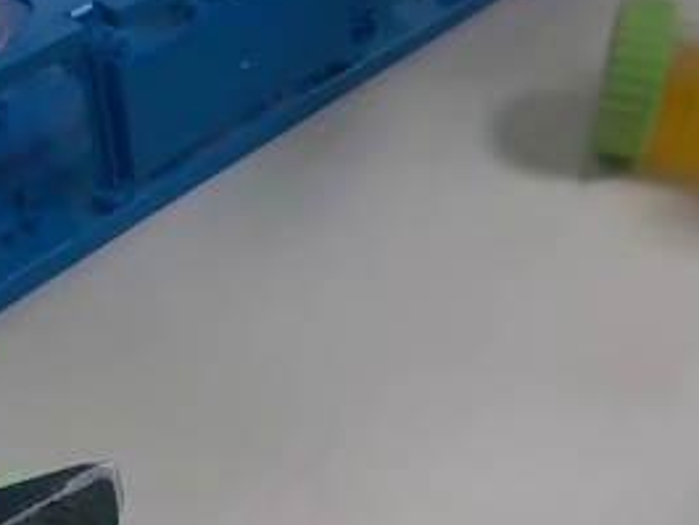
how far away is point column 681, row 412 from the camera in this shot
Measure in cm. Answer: 17.7cm.
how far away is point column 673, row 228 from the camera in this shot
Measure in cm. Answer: 21.6cm.
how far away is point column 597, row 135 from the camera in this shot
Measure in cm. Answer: 23.3cm.
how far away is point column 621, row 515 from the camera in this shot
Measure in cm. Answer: 16.0cm.
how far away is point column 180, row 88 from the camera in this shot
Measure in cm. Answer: 21.0cm.
